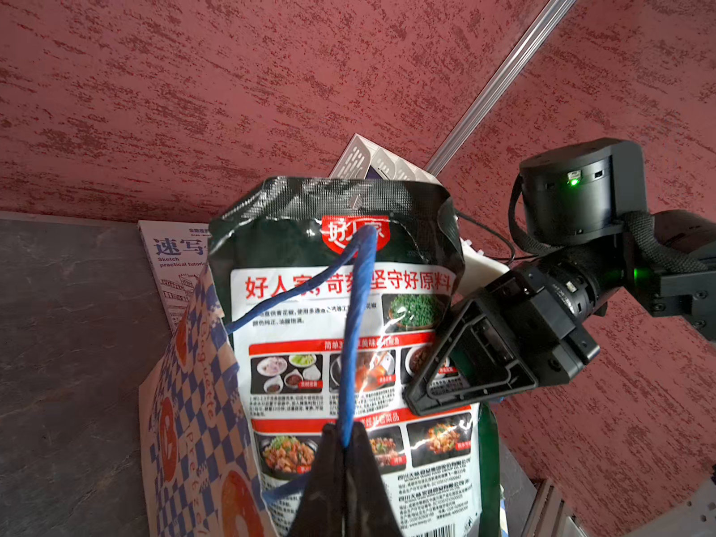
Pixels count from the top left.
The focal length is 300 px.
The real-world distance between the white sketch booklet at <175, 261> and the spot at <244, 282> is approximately 14.8 inches.
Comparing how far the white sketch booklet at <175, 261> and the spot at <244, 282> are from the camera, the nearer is the spot at <244, 282>.
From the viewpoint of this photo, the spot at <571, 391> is 27.4 inches away.
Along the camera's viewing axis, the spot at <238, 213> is 7.5 inches out.
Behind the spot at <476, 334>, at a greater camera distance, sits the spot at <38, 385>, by 3.3 inches.
